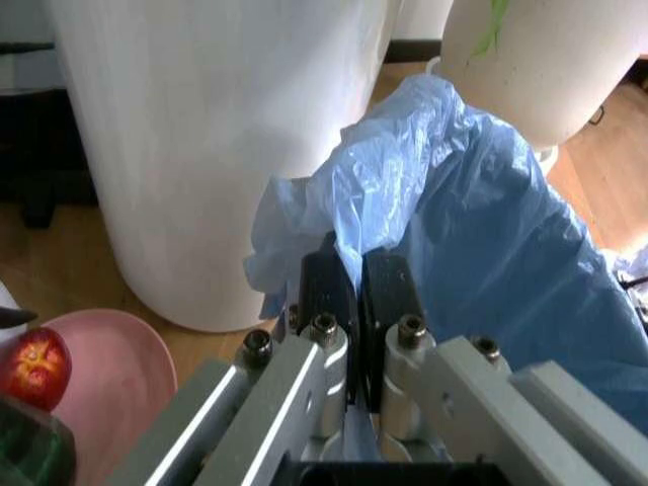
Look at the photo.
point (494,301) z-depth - 230 mm.
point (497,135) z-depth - 193 mm.
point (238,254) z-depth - 386 mm.
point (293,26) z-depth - 248 mm.
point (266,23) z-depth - 241 mm.
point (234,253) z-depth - 383 mm.
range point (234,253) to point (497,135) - 285 mm.
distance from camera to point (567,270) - 209 mm.
